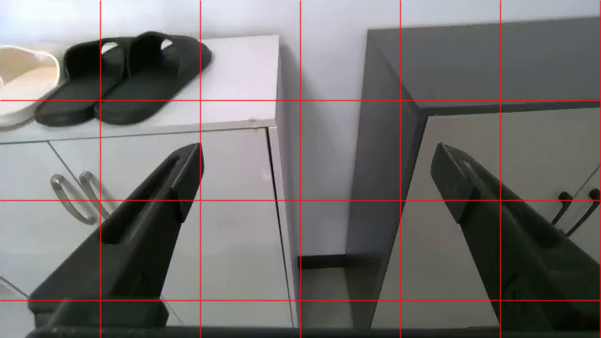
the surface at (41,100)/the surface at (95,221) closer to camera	The surface at (41,100)
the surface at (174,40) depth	428mm
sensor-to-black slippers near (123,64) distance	390mm
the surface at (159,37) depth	403mm
